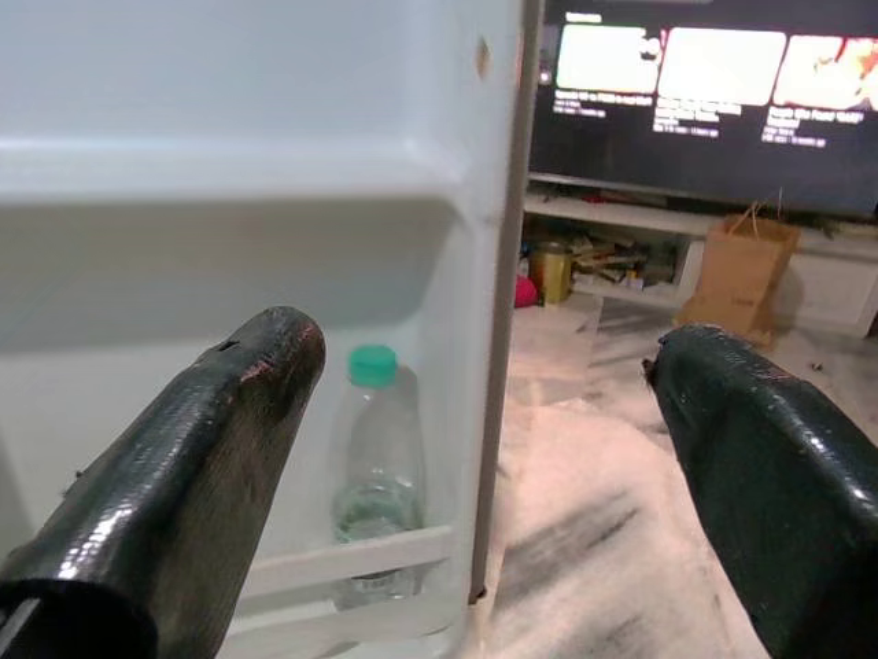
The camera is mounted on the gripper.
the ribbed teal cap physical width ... 1.2 inches
